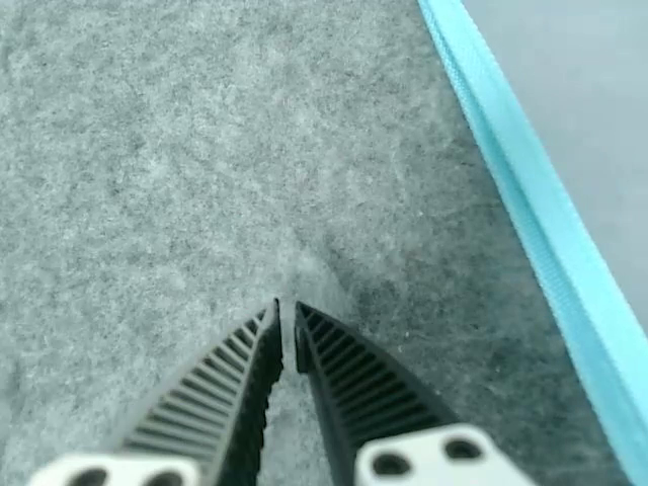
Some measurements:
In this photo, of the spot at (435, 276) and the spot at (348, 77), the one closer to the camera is the spot at (435, 276).
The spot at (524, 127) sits 14 cm from the camera.
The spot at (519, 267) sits 15 cm from the camera.
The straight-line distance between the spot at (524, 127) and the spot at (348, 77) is 7 cm.
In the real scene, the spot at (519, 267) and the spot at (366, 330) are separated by 5 cm, point to point.
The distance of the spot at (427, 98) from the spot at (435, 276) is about 7 cm.
